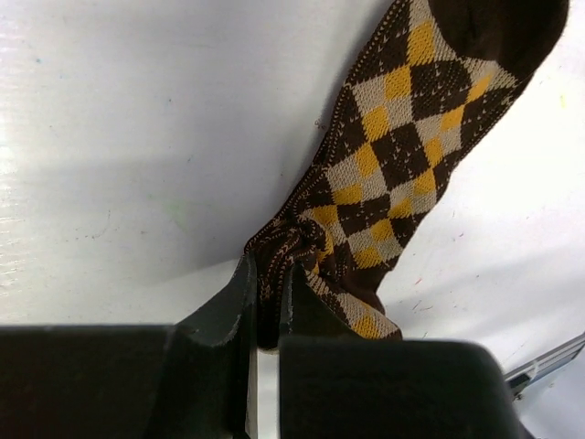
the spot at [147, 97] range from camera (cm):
10.8
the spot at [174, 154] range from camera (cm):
12.1
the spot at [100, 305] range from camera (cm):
14.0
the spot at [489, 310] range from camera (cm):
33.9
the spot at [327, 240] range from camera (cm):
15.7
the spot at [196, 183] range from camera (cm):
13.1
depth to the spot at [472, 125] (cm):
16.1
